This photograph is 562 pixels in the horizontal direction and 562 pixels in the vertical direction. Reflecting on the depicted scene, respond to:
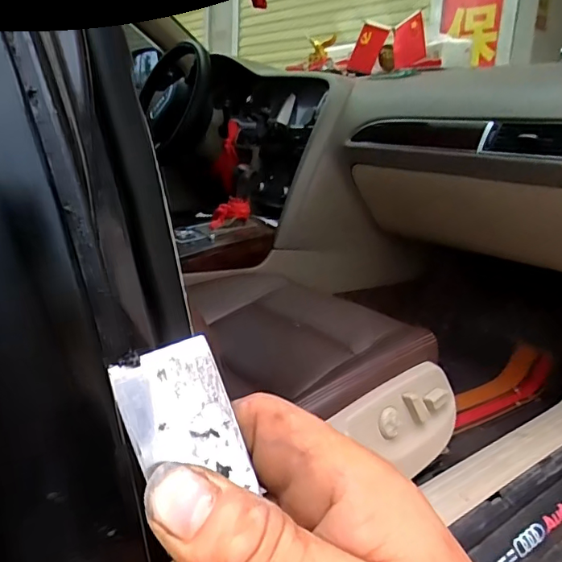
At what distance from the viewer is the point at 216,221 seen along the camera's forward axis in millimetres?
1191

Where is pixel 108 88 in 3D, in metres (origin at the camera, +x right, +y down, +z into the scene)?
(-0.088, -0.098, 0.264)

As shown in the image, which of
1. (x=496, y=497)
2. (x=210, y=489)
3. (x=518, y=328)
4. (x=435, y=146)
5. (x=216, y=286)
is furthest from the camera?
(x=518, y=328)

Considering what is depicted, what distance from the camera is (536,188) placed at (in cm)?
82.3

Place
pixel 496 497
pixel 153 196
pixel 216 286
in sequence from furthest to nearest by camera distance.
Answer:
pixel 216 286 → pixel 496 497 → pixel 153 196

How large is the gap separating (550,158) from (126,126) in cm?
69.9

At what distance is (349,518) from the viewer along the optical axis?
13.8 centimetres

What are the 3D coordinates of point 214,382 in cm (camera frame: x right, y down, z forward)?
(-2.1, 3.1, 16.1)

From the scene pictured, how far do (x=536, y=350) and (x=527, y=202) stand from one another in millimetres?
502

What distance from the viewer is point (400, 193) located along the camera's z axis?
3.649ft

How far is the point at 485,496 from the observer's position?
0.68 meters

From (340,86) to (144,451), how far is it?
1134 mm

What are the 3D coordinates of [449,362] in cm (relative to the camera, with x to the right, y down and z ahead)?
(48.4, 23.4, 148.9)

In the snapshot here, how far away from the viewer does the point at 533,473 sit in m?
0.75

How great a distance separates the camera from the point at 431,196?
105.5 centimetres

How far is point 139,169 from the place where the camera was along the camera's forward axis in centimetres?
28.6

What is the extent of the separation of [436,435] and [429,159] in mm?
523

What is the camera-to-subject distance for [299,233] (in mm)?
1197

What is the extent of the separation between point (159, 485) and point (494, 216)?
3.065 feet

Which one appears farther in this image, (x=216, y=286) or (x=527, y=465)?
(x=216, y=286)

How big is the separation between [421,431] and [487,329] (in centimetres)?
70.1

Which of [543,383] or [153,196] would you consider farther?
[543,383]

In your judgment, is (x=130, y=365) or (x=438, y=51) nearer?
(x=130, y=365)
